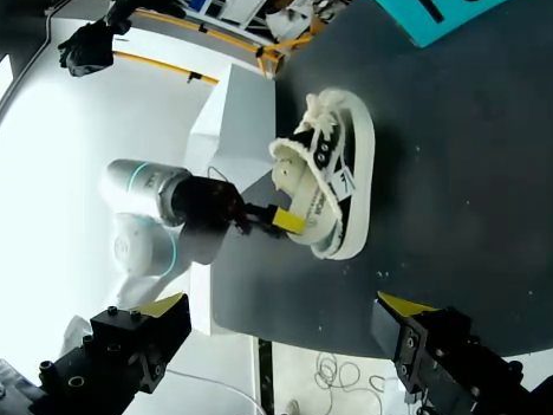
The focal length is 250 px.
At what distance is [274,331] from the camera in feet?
1.48

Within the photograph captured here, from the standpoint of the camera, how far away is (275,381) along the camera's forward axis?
157.0cm

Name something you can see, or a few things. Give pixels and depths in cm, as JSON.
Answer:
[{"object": "shoe", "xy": [329, 174], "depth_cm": 30.0}]

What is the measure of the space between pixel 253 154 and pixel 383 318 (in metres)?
0.48

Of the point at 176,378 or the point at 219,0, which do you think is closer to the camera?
the point at 176,378

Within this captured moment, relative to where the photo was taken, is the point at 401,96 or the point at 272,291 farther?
the point at 272,291

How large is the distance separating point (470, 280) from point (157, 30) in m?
2.52

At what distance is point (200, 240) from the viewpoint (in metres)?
0.31

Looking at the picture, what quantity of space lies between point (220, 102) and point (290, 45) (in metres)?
1.61

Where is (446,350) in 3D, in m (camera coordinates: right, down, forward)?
(0.048, 0.041, 0.050)

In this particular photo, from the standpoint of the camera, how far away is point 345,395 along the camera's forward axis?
104.5cm

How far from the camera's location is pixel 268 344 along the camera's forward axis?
170.1 centimetres

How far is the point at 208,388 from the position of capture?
1.41 metres

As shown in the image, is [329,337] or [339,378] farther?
[339,378]

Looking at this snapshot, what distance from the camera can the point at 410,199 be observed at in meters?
0.27

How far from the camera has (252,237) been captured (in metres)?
0.59

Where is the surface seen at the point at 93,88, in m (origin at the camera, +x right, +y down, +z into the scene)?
(-1.428, -0.933, 1.394)

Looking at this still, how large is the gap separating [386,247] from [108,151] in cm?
177.8
